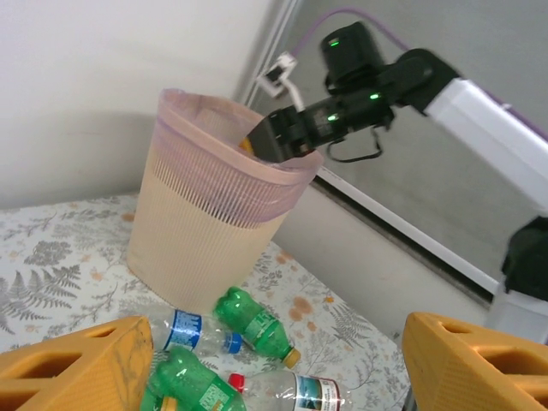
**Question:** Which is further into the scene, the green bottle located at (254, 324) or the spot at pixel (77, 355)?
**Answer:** That would be the green bottle located at (254, 324).

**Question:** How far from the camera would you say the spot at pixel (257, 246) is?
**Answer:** Close to 21.9 in.

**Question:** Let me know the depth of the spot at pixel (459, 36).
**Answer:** Maybe 27.5 in.

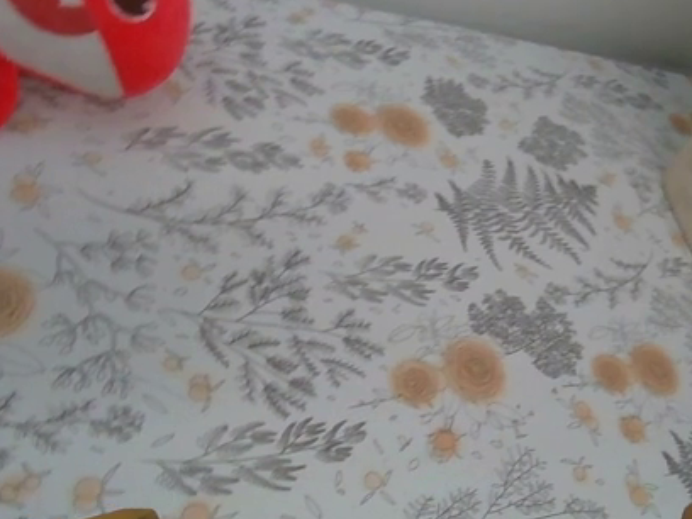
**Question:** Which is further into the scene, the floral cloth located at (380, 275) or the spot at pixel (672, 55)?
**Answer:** That would be the spot at pixel (672, 55).

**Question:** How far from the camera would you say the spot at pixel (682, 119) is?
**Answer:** Close to 25.2 in.

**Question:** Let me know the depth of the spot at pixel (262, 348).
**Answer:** Maybe 14.3 in.

